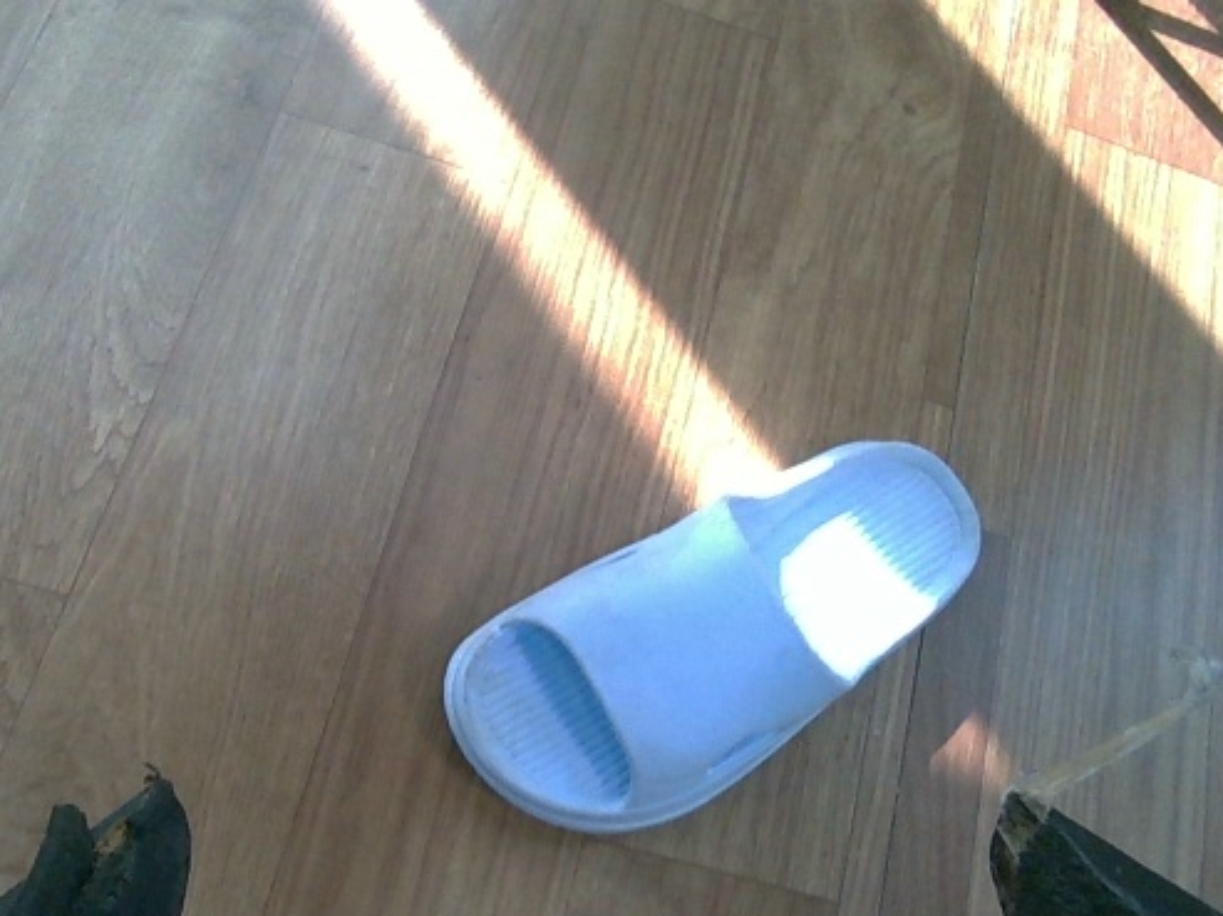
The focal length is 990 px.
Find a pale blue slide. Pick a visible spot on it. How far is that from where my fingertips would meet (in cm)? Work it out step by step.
Where the fingertips would meet: pixel (578, 817), depth ≈ 10.2 cm
Pale blue slide: pixel (638, 683), depth ≈ 37.1 cm
Ahead = object depth − fingertip depth = 37.1 − 10.2 = 26.9 cm
Right of the fingertips ≈ 4.6 cm
Down from the fingertips ≈ 0.7 cm
Total distance = √(ahead² + right² + down²) = √(26.9² + 4.6² + 0.7²) = 27.3 cm
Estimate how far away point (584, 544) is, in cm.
43.9
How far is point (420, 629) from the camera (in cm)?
41.8
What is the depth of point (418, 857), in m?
0.39
